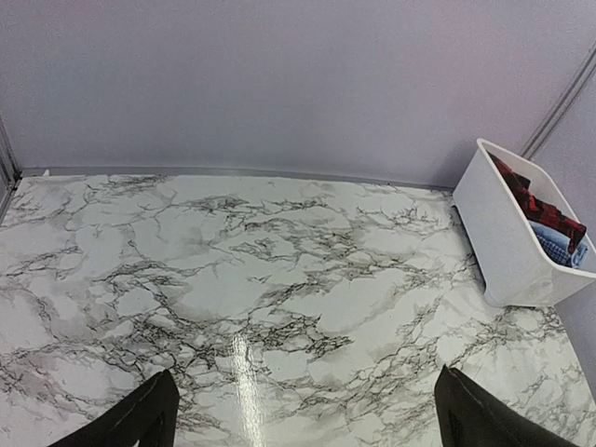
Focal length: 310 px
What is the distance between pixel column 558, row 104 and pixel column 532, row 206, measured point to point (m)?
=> 0.345 meters.
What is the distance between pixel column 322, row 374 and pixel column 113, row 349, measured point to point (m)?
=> 0.262 meters.
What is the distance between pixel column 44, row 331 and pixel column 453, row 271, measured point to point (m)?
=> 0.667 meters.
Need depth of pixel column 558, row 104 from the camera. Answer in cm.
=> 57.5 centimeters.
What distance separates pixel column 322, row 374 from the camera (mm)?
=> 368 millimeters.
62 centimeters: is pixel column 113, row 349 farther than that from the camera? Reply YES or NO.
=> NO.
